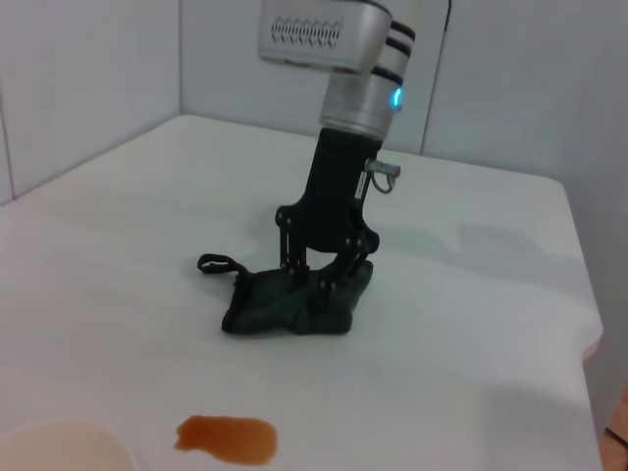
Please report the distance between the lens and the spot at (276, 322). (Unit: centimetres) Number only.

46.6

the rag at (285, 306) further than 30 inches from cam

No

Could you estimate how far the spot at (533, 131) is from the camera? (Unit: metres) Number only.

0.842

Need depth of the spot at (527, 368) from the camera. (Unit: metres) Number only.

0.470

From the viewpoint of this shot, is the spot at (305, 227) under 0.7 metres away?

Yes

